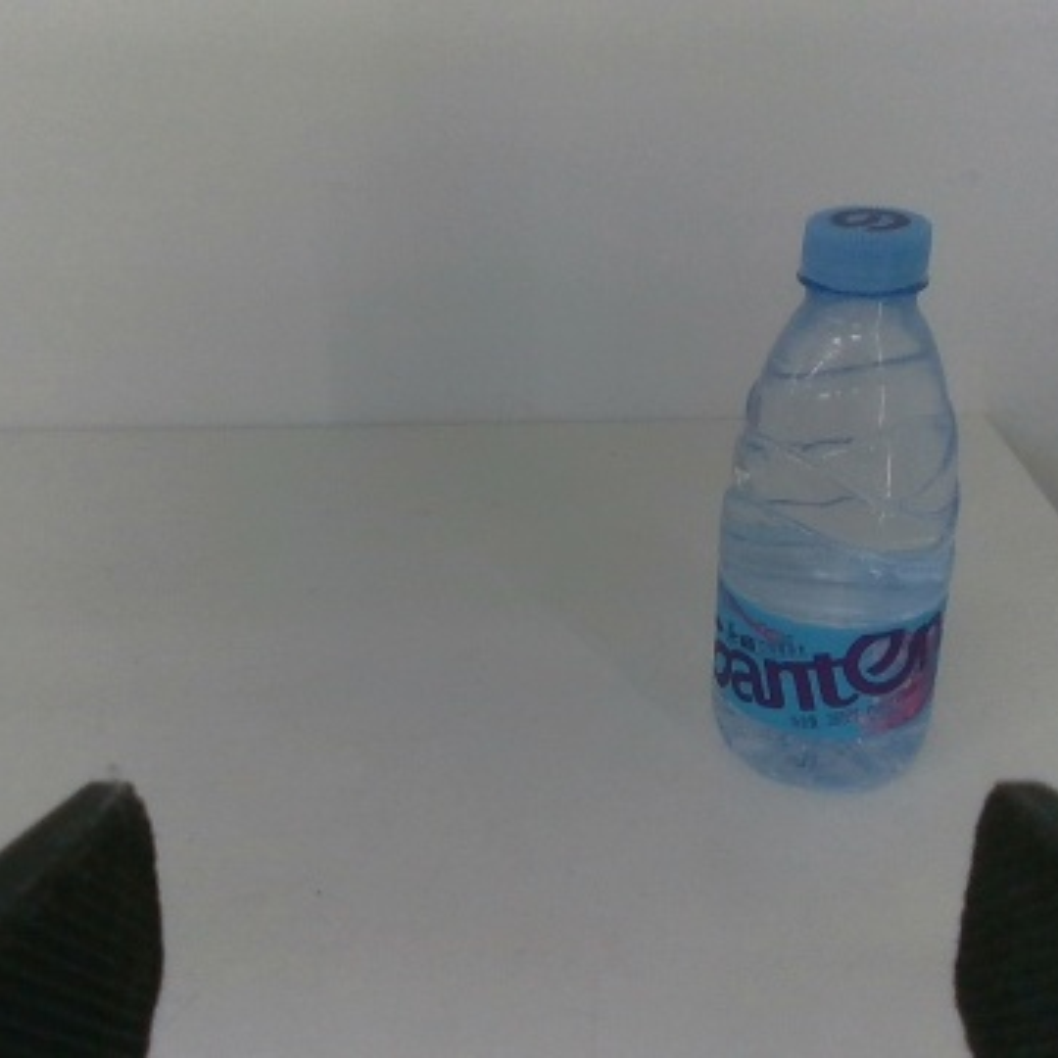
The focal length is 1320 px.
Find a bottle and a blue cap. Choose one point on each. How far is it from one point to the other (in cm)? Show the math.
Bottle: pixel (839, 509), depth ≈ 36.2 cm
Blue cap: pixel (865, 239), depth ≈ 33.6 cm
Gap in the image plane ≈ 6.8 cm
Depth gap = 36.2 - 33.6 = 2.6 cm
Total distance = √(gap in the image plane² + depth gap²) = √(6.8² + 2.6²) = 7.3 cm
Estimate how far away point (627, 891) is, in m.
0.36
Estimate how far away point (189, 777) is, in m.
0.41
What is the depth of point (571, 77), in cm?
56.5
